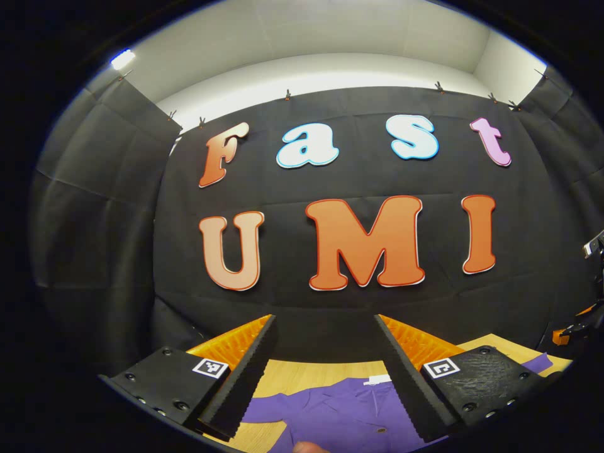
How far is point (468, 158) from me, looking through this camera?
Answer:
~54cm
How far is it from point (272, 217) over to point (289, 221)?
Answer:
~7cm
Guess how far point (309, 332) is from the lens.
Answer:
~66cm
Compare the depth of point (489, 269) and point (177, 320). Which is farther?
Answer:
point (177, 320)
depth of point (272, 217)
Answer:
~75cm
